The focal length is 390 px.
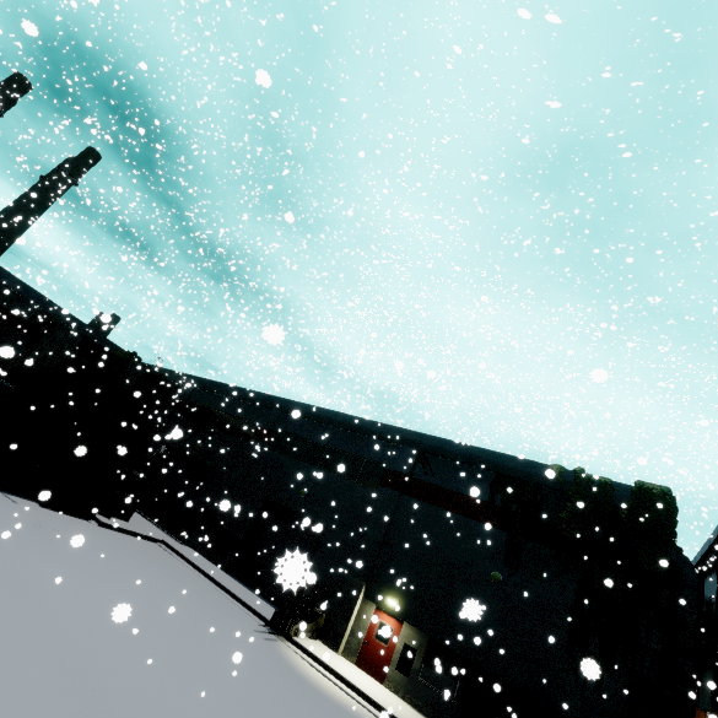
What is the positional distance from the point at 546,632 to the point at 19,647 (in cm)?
1620

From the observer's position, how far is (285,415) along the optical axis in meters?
27.8

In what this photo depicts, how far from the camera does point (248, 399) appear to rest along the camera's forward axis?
30276mm

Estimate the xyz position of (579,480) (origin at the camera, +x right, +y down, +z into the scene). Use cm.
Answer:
(958, 533, 1694)

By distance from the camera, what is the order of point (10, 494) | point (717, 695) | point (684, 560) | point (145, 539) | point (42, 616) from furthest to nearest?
point (717, 695) → point (145, 539) → point (10, 494) → point (684, 560) → point (42, 616)

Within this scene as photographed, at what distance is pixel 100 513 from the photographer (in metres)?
21.3

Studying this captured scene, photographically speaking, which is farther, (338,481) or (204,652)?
(338,481)

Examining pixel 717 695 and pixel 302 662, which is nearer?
pixel 302 662

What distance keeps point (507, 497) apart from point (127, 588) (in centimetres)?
1562

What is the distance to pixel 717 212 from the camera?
38.2 ft

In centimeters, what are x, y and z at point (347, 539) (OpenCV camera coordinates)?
(-56, 946, 2053)

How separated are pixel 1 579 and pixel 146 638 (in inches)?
156

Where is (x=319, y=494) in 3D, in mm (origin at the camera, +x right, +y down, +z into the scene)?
(-2257, 7911, 22859)

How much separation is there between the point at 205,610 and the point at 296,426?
12.4 metres

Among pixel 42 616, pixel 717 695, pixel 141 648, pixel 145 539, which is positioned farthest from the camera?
pixel 717 695

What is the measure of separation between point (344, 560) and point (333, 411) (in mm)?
8874

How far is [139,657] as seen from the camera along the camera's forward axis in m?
9.84

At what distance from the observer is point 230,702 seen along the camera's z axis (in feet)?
32.3

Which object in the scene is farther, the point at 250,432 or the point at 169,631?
the point at 250,432

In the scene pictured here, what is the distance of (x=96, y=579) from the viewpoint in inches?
522

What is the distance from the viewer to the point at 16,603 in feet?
31.2

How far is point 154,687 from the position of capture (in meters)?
8.89

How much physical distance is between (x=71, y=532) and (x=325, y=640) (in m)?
12.1
